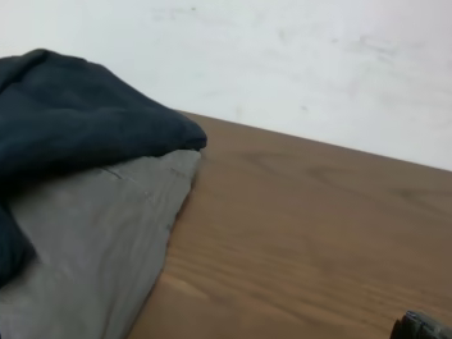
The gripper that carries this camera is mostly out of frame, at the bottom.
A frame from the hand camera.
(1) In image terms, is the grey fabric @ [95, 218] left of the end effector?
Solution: yes
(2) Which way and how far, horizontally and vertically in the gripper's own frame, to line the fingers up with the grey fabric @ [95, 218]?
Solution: It's 75 mm to the left and 82 mm down in the gripper's frame.
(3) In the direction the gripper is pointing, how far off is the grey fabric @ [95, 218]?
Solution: 191 mm more.
